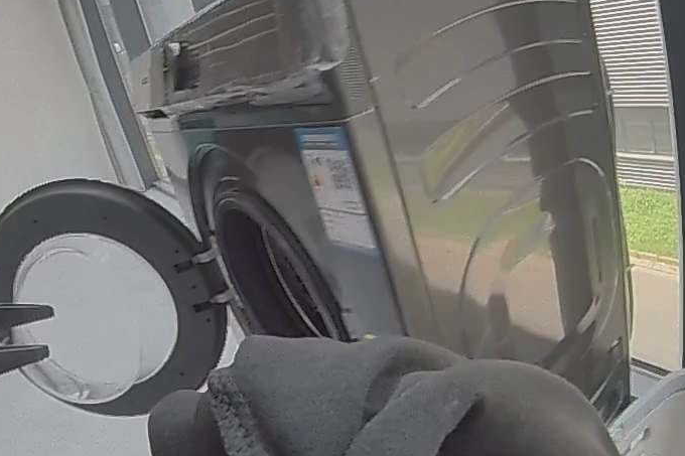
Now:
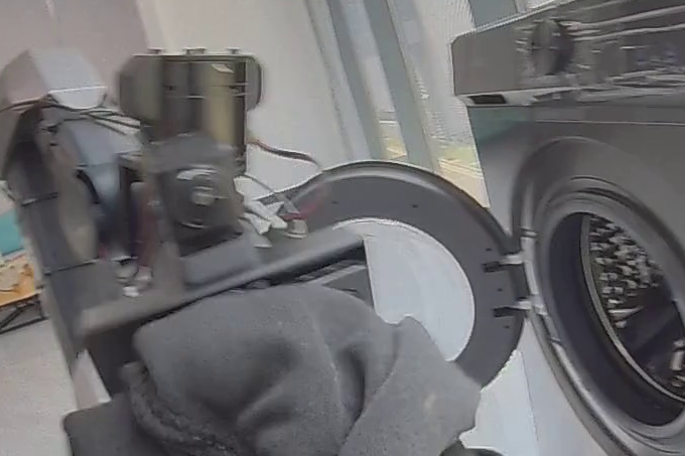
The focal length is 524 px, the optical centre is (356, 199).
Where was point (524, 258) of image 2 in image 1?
[213, 255]
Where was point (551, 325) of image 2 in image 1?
[249, 313]
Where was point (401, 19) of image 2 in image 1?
[154, 31]
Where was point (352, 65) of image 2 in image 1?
[113, 79]
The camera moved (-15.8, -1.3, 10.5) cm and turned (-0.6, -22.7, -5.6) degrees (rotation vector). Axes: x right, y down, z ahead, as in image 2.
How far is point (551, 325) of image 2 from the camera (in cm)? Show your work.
Same point in image 1: (249, 313)
Lens distortion: too large to triangulate
Estimated depth ≈ 77.6 cm
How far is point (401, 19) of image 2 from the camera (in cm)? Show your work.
Same point in image 1: (154, 31)
Lens distortion: too large to triangulate
Estimated depth ≈ 308.2 cm
